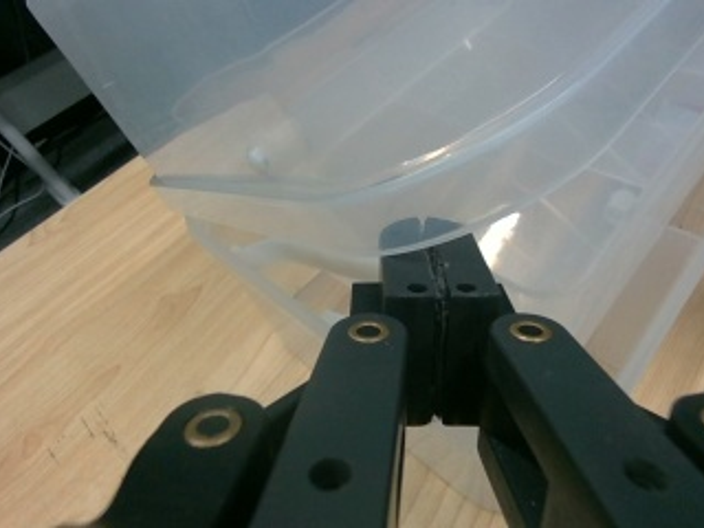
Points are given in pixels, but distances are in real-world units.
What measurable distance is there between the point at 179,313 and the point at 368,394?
269 millimetres

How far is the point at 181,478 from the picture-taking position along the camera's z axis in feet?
0.17

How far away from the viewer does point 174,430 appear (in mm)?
60

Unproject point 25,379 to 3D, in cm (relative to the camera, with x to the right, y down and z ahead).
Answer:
(-19.8, 7.1, 30.3)

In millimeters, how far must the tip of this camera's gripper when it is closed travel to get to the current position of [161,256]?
282

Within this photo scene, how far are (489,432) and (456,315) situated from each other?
0.02 meters

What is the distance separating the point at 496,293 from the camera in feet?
0.28

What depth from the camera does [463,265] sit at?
0.10m

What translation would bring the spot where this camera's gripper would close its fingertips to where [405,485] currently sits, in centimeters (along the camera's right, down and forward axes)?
(0.6, 9.3, 10.1)

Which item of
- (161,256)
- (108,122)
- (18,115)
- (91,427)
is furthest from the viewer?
(108,122)

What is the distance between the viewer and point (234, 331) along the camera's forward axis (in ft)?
0.95

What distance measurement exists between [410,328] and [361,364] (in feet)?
0.07

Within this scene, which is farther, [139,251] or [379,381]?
[139,251]

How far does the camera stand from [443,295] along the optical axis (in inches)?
3.53

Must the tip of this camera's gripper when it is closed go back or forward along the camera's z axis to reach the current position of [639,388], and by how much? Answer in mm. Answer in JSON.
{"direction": "forward", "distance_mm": 104}

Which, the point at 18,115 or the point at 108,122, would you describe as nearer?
the point at 18,115

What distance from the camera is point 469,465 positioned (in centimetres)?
21.2

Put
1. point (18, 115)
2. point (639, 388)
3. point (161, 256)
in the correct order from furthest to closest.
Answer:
point (18, 115) > point (161, 256) > point (639, 388)

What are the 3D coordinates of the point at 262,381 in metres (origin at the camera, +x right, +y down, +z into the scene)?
(-0.048, 0.064, 0.264)

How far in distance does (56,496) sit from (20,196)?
5.681ft

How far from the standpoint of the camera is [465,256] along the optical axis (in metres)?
0.10

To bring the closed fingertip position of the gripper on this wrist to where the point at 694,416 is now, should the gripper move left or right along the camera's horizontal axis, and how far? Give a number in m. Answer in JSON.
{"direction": "right", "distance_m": 0.025}

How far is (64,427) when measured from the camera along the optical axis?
274 mm

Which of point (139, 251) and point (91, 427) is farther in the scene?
point (139, 251)

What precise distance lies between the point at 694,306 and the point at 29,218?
1801mm

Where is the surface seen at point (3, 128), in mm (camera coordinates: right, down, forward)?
(-940, -366, 1347)

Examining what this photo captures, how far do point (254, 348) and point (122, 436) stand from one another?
0.08 metres
